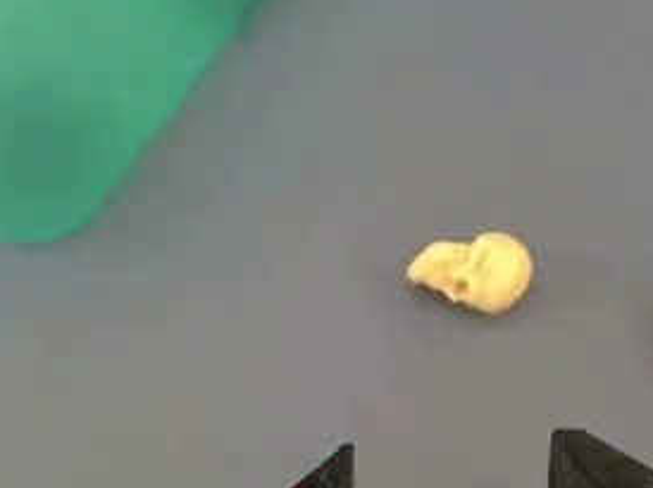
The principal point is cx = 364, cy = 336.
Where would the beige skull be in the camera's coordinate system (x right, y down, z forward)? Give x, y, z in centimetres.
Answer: 2.2, -1.2, 15.6
